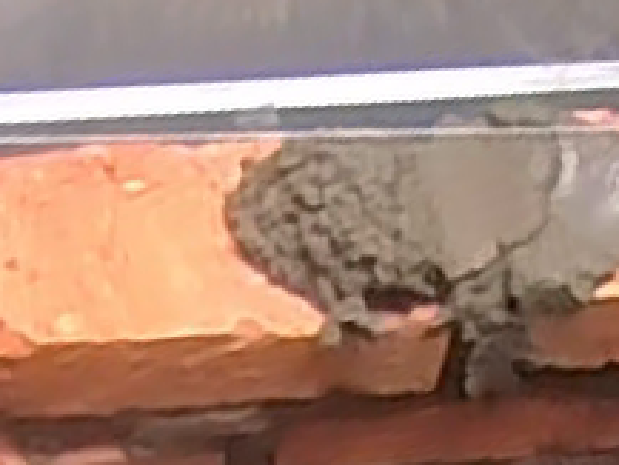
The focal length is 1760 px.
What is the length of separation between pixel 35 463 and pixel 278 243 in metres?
0.145

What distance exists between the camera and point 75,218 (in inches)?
27.25

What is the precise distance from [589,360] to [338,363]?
0.101 meters

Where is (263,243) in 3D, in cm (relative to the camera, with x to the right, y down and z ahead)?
(-1.8, 0.4, 68.1)

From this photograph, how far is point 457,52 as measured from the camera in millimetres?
1609

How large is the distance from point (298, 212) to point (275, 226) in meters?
0.012

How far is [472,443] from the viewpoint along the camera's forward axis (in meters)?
0.752

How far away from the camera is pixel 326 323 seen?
667mm

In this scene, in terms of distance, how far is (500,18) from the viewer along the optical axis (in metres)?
1.629

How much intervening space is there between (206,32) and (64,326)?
3.312 ft

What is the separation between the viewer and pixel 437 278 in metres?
0.668

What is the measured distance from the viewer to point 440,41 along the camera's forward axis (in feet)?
5.327

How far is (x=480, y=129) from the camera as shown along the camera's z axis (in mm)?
711

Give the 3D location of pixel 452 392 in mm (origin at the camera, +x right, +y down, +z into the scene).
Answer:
(57, 64, 715)

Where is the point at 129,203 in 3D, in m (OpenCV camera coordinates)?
(-0.071, -0.011, 0.698)

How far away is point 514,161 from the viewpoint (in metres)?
0.697
